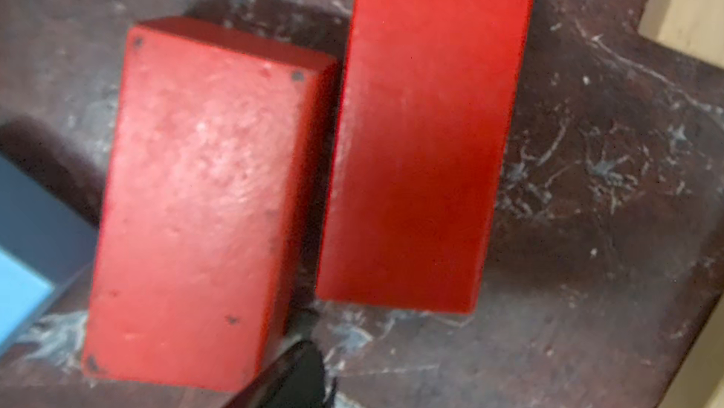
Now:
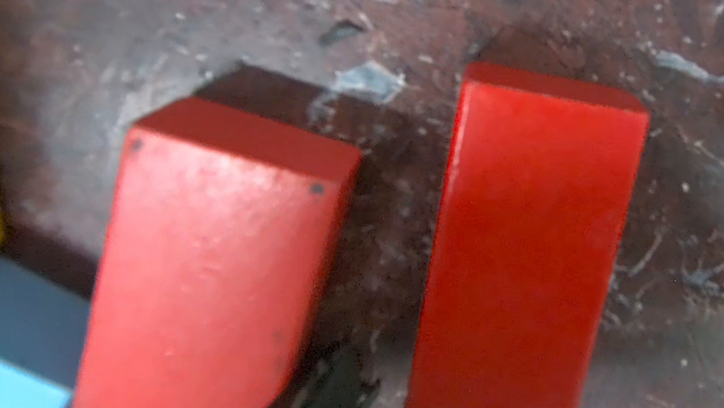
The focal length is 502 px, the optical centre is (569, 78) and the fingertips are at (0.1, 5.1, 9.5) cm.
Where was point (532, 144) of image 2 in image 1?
[425, 16]
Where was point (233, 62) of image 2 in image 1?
out of view
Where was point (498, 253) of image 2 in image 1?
[399, 121]
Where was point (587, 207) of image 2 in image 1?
[479, 75]
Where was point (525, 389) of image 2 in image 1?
[431, 250]
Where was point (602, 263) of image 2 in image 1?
[497, 129]
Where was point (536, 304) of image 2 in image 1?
[437, 168]
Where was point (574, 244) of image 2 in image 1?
[469, 111]
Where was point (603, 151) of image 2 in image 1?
[491, 21]
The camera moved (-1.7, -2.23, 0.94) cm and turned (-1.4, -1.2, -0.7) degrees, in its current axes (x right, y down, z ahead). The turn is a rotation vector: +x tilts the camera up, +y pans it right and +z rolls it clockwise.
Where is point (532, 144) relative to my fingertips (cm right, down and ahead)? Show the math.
In image 1: (425, 16)
Lens distortion: small
Corrected for the turn = (425, 16) rotated by (1.4, 1.2, 0.7) degrees = (437, 2)
Parallax in y = 2 - 144 = -142 px
Pixels from centre = 2 - 78 = -76 px
Depth = (focal length · move down - pixels from centre · move ahead) / parallax = (502 · (-2.23) - (-76) · 0.94) / (-142) = (-1119.46 - (-71.44)) / (-142) = -1048.02 / (-142) = 7.4 cm
Right of the camera = (x - centre x) · depth / focal length = (532 - 569) · 7.4 / 502 = -0.5 cm
Down from the camera = (y - centre y) · depth / focal length = (144 - 78) · 7.4 / 502 = 1.0 cm
From the fingertips = (right, down, depth) - fingertips = (-0.5, 1.0, 7.4) - (0.1, 5.1, 9.5) = (-0.6, -4.1, -2.1) cm
Between the fingers? no
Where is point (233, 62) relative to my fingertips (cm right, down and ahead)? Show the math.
In image 1: out of view, so can't triangulate
Depth by eye ≈ 8.3 cm
Right of the camera = (x - centre x) · depth / focal length = (233 - 569) · 8.3 / 502 = -5.6 cm
Down from the camera = (y - centre y) · depth / focal length = (62 - 78) · 8.3 / 502 = -0.3 cm
From the fingertips = (right, down, depth) - fingertips = (-5.6, -0.3, 8.3) - (0.1, 5.1, 9.5) = (-5.7, -5.4, -1.2) cm
Between the fingers? no
